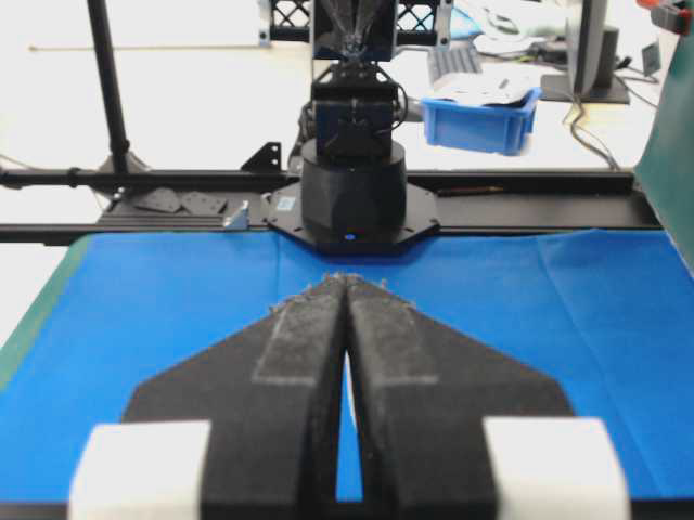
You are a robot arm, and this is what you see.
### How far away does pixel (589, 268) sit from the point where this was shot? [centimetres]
about 73.3 centimetres

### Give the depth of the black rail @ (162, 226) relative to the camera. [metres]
about 0.816 metres

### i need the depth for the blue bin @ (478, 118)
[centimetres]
about 107.7 centimetres

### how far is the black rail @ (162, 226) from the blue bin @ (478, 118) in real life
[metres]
about 0.524 metres

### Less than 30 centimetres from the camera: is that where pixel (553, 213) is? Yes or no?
no

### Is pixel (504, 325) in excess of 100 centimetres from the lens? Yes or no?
no

